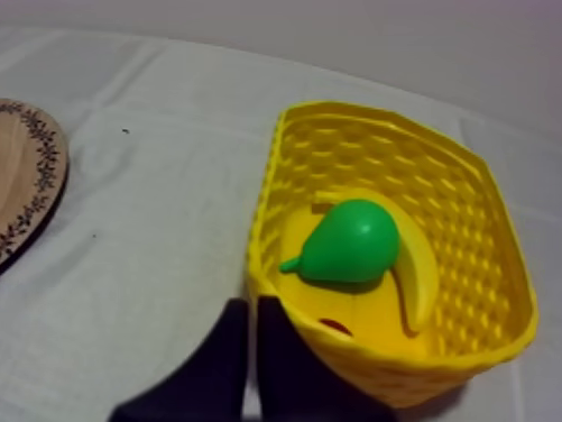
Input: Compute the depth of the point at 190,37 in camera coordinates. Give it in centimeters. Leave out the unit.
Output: 63.3
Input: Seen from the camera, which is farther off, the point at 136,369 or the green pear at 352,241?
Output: green pear at 352,241
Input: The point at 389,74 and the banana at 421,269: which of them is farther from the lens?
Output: point at 389,74
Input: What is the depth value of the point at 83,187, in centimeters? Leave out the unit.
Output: 37.4
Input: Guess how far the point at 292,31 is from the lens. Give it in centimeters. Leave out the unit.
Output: 61.8
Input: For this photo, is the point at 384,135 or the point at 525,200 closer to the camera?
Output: point at 384,135
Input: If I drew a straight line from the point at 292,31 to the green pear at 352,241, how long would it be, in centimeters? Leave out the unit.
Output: 42.1
